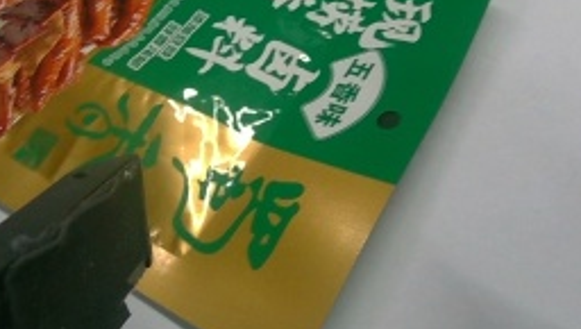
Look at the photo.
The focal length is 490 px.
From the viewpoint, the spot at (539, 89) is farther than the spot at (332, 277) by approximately 1 in.
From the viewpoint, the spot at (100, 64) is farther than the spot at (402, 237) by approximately 2 in.
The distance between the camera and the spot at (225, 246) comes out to 6 in.
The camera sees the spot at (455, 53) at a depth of 6 in.
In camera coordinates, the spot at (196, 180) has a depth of 6 in.
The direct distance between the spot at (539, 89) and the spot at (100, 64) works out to 6 in.
